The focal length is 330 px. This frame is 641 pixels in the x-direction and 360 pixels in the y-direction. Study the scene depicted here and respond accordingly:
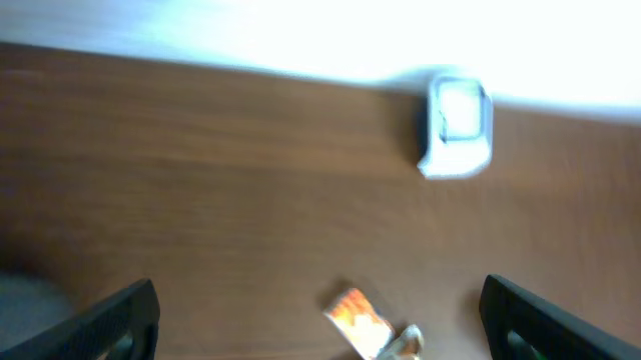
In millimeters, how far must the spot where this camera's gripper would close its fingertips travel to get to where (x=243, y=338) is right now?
367

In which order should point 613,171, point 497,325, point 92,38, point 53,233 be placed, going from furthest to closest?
point 613,171 → point 92,38 → point 53,233 → point 497,325

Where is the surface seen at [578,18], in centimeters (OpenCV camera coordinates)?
(29.1, -18.4, 36.4)

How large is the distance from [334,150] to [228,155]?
0.153 metres

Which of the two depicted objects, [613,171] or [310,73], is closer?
[310,73]

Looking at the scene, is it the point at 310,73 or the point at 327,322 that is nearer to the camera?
the point at 327,322

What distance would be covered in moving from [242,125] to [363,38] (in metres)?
0.206

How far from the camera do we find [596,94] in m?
0.511

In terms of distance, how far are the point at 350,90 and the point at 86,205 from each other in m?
0.404

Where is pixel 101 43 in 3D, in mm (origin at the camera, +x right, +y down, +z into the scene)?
(-308, -192, 450)

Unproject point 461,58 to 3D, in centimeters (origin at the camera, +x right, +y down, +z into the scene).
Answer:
(19.3, -16.9, 44.8)

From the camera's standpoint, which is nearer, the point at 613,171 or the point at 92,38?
the point at 92,38

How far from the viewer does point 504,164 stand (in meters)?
0.534

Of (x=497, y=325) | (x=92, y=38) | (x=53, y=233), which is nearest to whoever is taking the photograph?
(x=497, y=325)

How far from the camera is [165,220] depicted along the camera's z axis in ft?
1.400

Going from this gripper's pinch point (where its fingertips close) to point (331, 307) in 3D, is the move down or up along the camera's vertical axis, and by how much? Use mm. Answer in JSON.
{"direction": "down", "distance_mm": 133}

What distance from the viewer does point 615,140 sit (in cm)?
58.3

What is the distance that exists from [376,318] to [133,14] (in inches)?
19.19

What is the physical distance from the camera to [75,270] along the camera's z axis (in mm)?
395

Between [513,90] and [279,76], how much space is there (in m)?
0.373

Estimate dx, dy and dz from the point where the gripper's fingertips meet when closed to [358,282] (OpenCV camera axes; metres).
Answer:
(0.051, 0.107, 0.353)

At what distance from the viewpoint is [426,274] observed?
1.531 ft

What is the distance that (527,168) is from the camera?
539mm

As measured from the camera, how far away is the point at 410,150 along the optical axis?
51.1 centimetres

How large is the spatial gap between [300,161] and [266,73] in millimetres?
150

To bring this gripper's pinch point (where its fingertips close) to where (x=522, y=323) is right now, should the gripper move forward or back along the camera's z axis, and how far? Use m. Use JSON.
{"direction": "back", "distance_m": 0.019}

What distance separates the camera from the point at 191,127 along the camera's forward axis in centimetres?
46.3
